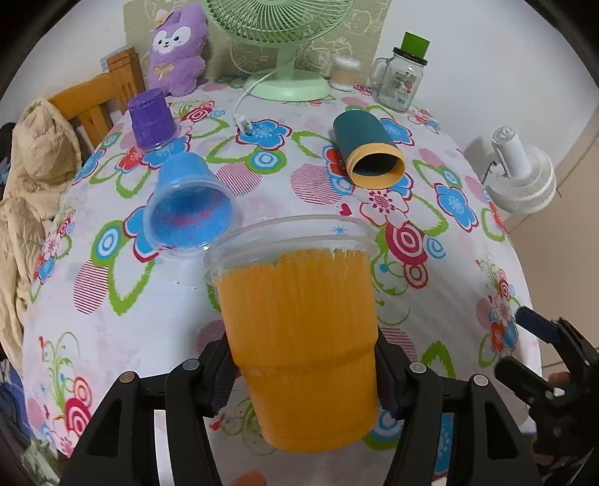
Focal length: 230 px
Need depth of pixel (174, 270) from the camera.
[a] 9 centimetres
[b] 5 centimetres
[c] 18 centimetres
[c]
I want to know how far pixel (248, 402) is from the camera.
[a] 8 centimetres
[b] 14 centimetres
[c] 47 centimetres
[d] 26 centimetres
[b]
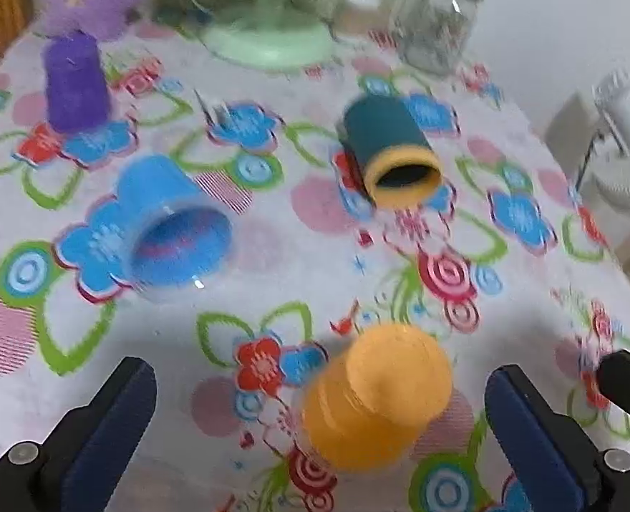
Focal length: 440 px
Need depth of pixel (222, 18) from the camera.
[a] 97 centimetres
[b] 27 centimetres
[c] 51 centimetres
[c]
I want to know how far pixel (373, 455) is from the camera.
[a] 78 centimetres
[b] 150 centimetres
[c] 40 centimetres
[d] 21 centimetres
[d]
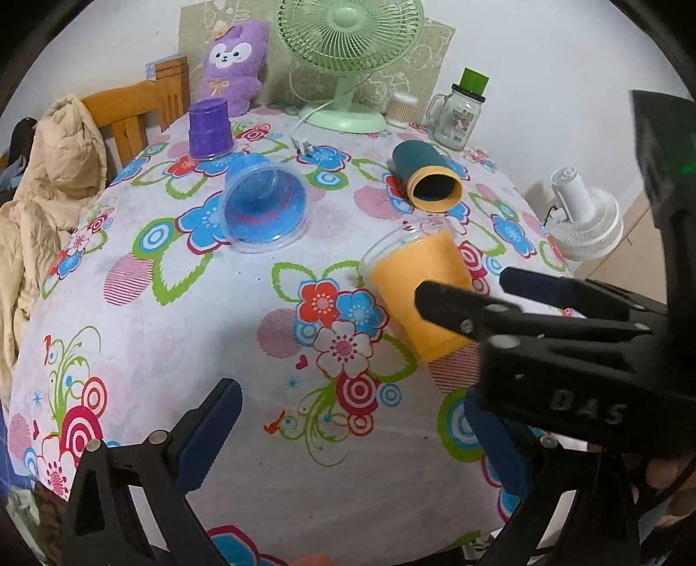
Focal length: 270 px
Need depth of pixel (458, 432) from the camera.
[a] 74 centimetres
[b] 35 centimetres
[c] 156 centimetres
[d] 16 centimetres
[d]
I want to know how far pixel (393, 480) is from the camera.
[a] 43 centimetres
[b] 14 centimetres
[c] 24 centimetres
[b]
